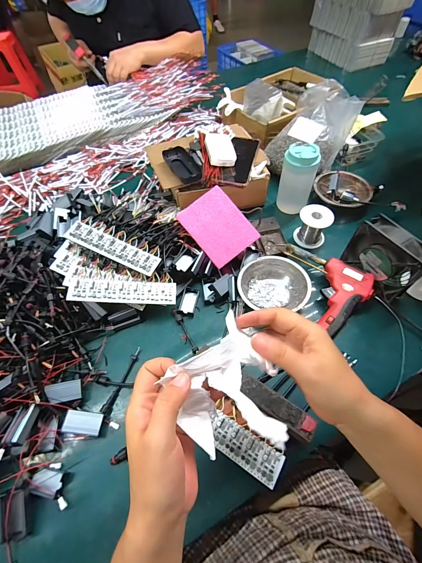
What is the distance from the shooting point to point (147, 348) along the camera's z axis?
466 mm

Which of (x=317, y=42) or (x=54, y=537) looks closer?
(x=54, y=537)

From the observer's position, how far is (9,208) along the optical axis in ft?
2.149

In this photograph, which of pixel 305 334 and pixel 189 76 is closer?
pixel 305 334

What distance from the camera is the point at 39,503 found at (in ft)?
1.143

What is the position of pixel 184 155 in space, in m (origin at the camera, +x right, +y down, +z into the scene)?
(-0.060, -0.283, 0.596)

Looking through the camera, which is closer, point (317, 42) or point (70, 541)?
point (70, 541)

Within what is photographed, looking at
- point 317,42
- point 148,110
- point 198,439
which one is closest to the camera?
point 198,439

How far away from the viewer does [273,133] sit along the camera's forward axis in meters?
0.737

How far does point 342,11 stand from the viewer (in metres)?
1.050

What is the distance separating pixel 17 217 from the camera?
2.151ft

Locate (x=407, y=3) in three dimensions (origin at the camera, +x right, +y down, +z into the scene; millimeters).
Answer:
(727, -1030, 984)

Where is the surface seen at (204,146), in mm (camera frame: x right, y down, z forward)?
(-14, -299, 589)

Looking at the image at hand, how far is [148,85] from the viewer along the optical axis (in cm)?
88.7

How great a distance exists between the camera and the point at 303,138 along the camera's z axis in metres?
0.638

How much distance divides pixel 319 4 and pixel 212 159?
1.158 m

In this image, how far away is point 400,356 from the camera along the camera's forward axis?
16.67 inches

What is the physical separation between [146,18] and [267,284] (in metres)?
1.044

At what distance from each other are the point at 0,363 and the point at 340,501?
0.555m

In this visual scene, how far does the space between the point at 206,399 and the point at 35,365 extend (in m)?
0.280

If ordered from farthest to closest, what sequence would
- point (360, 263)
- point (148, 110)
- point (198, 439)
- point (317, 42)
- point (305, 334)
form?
point (317, 42) → point (148, 110) → point (360, 263) → point (305, 334) → point (198, 439)

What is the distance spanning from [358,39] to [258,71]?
41.0cm

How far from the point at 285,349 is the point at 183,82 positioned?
3.170ft
